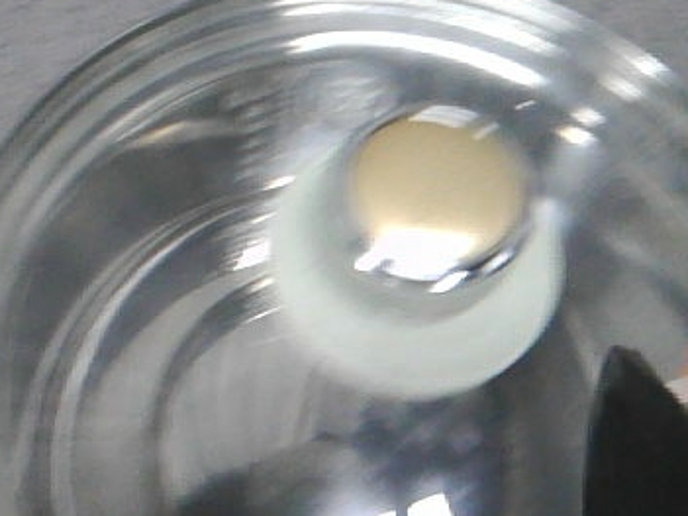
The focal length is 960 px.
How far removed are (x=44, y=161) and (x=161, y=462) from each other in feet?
0.373

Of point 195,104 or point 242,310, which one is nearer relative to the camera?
point 195,104

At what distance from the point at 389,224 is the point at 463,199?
0.057 ft

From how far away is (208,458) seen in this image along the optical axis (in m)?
0.337

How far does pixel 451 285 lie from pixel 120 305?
16.2 cm

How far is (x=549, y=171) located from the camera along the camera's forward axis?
0.327 m

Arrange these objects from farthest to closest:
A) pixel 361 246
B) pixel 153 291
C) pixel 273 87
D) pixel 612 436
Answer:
1. pixel 153 291
2. pixel 273 87
3. pixel 361 246
4. pixel 612 436

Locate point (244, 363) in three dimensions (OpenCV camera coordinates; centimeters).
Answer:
(-3.7, 3.9, 35.3)

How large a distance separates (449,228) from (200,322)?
171 mm

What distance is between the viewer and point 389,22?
0.311 metres

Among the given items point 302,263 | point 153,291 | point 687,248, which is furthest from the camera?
point 153,291

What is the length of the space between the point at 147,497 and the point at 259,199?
11.6 cm

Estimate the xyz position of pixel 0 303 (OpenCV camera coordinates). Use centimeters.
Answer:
(-9.1, 1.2, 25.2)

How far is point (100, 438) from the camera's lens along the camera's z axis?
0.991ft

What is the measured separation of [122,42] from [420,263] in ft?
0.452

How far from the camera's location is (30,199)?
269 millimetres

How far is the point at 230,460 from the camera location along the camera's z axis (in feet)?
1.111

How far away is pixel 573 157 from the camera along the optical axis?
318mm

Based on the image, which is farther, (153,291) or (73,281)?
(153,291)

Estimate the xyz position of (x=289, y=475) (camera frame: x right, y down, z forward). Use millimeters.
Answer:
(-19, 76, 337)

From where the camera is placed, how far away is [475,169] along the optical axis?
0.209 metres

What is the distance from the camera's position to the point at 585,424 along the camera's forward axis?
1.139 feet
